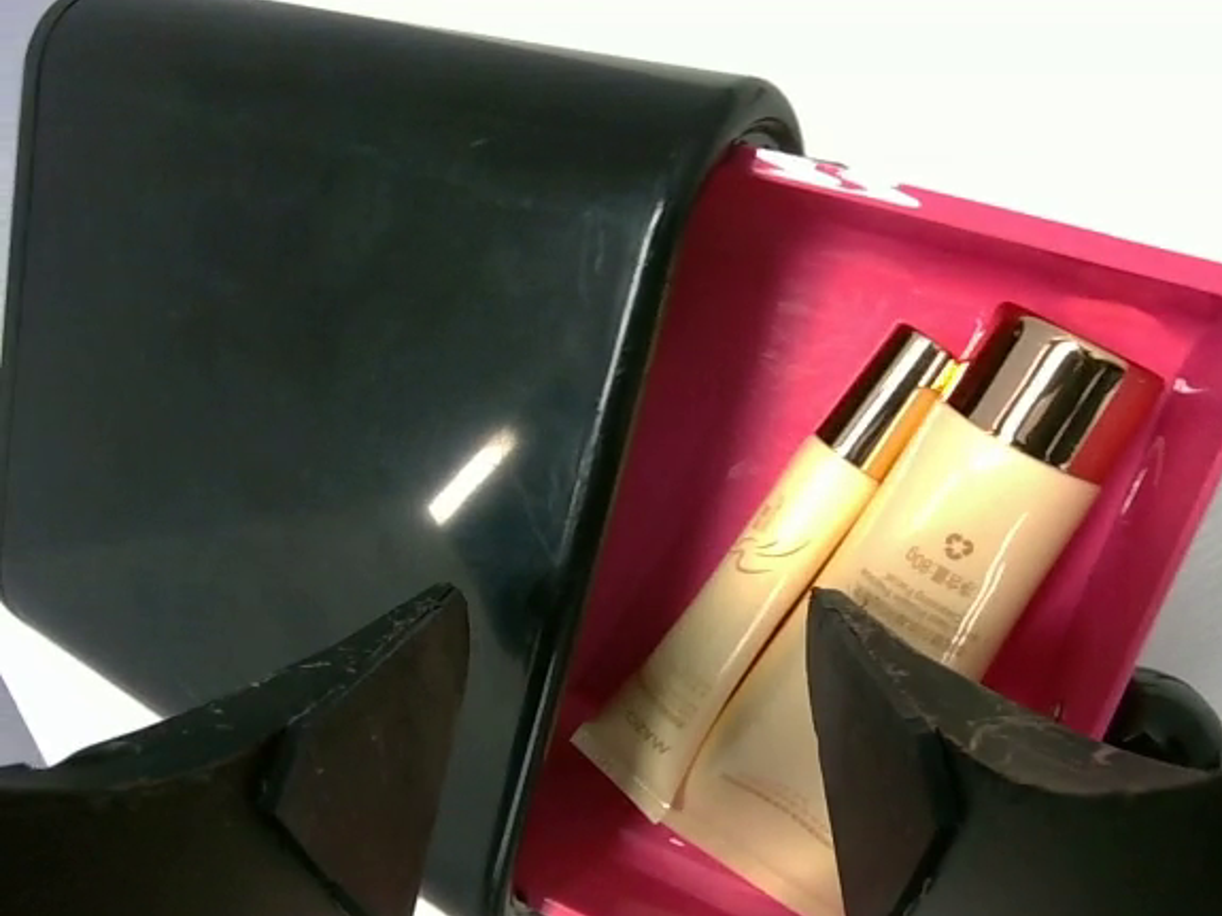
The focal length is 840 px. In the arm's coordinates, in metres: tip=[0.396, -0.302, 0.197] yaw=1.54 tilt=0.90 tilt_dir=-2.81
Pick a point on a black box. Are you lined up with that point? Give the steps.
Black box: at (321, 313)
Going straight down, the gripper lands at: (713, 578)
Error right in the image ≈ -0.071 m
Error up in the image ≈ 0.057 m
Image right, in the arm's axes = (cos(yaw), sin(yaw)) = (cos(1.54), sin(1.54)) = (0.031, 1.000)
Image up, in the arm's axes = (-sin(yaw), cos(yaw)) = (-1.000, 0.031)
Move = error right × image right + error up × image up = -0.071 × (0.031, 1.000) + 0.057 × (-1.000, 0.031) = (-0.059, -0.069) m
New position = tip + move = (0.396, -0.302) + (-0.059, -0.069) = (0.337, -0.371) m
Distance to move = √((-0.059)² + (-0.069)²) = 0.091 m
Lined up (within 0.02 m)? 0.091 ≥ 0.02, so no
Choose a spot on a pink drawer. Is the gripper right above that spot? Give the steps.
Pink drawer: at (1193, 398)
Going straight down, the gripper lands at: (713, 578)
Error right in the image ≈ 0.089 m
Error up in the image ≈ 0.036 m
Image right, in the arm's axes = (cos(yaw), sin(yaw)) = (cos(1.54), sin(1.54)) = (0.031, 1.000)
Image up, in the arm's axes = (-sin(yaw), cos(yaw)) = (-1.000, 0.031)
Move = error right × image right + error up × image up = 0.089 × (0.031, 1.000) + 0.036 × (-1.000, 0.031) = (-0.033, 0.090) m
New position = tip + move = (0.396, -0.302) + (-0.033, 0.090) = (0.363, -0.212) m
Distance to move = √((-0.033)² + 0.090²) = 0.096 m
Lined up (within 0.02 m)? 0.096 ≥ 0.02, so no
